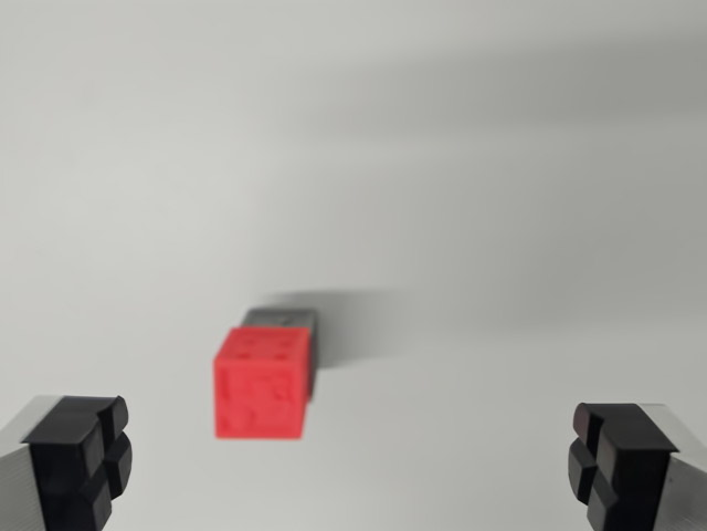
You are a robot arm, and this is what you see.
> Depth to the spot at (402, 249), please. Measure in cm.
43.0cm
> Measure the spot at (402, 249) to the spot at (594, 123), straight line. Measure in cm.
16.5cm
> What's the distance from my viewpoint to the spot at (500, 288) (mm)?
437mm
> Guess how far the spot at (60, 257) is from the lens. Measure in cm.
43.3cm
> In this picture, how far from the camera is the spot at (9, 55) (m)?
0.396m
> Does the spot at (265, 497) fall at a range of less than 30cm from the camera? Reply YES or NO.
NO
